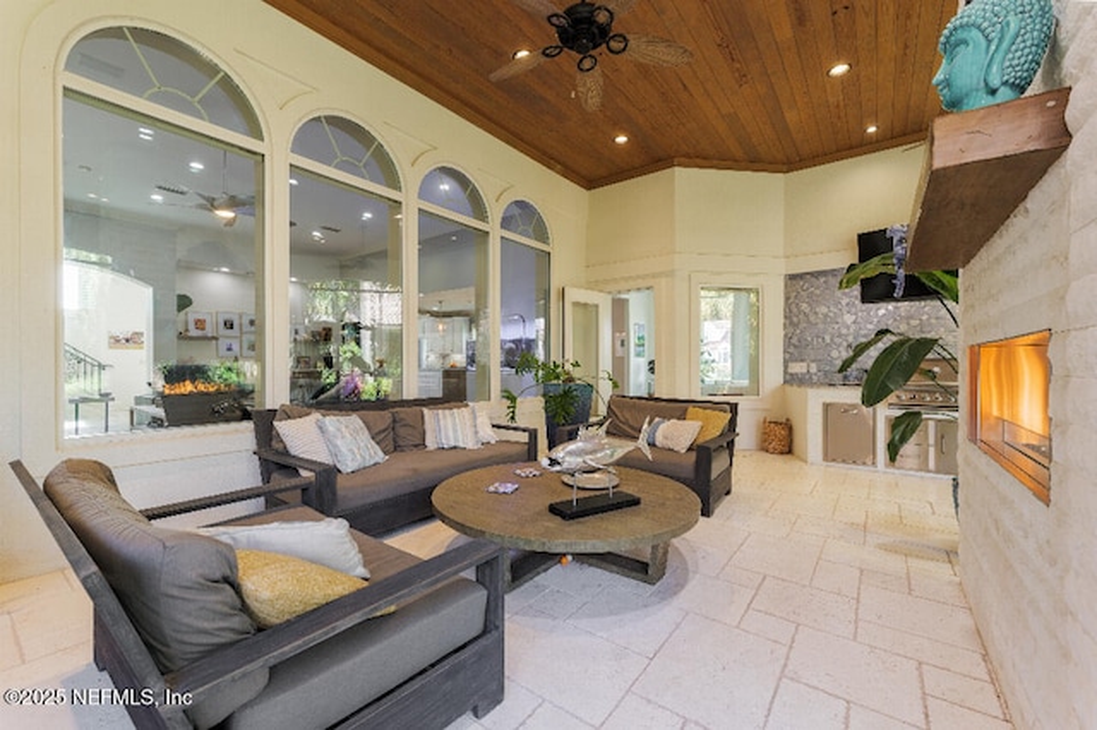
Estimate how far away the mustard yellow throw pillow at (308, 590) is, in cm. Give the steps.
Endpoints: (237, 571), (365, 586)
Actual size ~ 32.3 cm
Size in the image = sqrt((365 - 237)**2 + (586 - 571)**2) = 129 px
Focal length ~ 480 px
Depth = focal length * actual size / size in the image = 480 * 32.3 / 129 = 120.2 cm
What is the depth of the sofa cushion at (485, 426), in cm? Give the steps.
Endpoints: (475, 402), (490, 443)
Actual size ~ 38.8 cm
Size in the image = sqrt((490 - 475)**2 + (443 - 402)**2) = 44 px
Depth = focal length * actual size / size in the image = 480 * 38.8 / 44 = 423.3 cm
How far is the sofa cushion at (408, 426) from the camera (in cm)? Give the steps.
Endpoints: (407, 407), (407, 450)
Actual size ~ 36.3 cm
Size in the image = 450 - 407 = 43 px
Depth = focal length * actual size / size in the image = 480 * 36.3 / 43 = 405.2 cm
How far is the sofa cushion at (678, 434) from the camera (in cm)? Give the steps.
Endpoints: (655, 434), (698, 434)
Actual size ~ 36.1 cm
Size in the image = 698 - 655 = 43 px
Depth = focal length * actual size / size in the image = 480 * 36.1 / 43 = 403.0 cm
